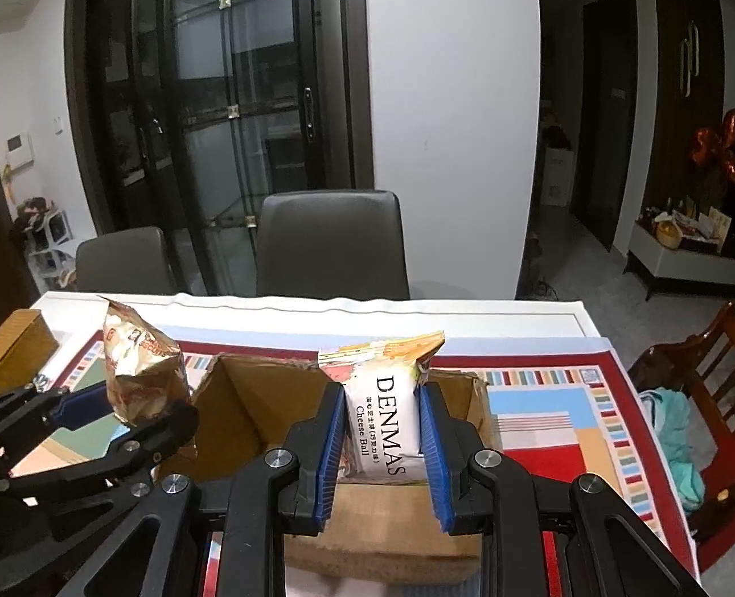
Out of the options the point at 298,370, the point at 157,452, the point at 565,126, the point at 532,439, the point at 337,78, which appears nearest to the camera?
the point at 157,452

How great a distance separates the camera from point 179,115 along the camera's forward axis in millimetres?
1257

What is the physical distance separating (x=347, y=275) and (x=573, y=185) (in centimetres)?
302.3

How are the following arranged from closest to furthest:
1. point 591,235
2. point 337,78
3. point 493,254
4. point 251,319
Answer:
point 251,319, point 337,78, point 493,254, point 591,235

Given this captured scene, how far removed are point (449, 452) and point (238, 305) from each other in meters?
0.624

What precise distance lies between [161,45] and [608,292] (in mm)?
2757

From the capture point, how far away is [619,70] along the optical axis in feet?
5.635

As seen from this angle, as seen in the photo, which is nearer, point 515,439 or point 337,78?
point 515,439

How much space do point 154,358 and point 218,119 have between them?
148.1cm

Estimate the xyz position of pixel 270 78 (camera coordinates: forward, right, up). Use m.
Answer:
(1.152, -0.392, 0.863)

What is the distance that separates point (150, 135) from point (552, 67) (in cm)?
359.4

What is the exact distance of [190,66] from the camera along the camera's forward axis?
1124mm

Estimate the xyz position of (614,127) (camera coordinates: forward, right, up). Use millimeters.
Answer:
(2002, 1918, 1349)

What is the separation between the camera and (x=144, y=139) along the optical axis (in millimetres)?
1355

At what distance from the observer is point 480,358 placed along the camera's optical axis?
487mm

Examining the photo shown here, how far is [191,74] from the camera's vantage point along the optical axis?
1147 millimetres

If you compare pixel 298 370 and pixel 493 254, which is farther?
pixel 493 254

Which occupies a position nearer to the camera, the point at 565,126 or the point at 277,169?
the point at 277,169

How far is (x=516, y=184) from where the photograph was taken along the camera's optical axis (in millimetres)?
1166

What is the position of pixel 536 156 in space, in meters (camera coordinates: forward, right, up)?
(1.096, 0.610, 0.519)

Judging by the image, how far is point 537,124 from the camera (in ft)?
3.370

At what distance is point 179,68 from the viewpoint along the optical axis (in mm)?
1130

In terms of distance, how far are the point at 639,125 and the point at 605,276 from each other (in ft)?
3.637
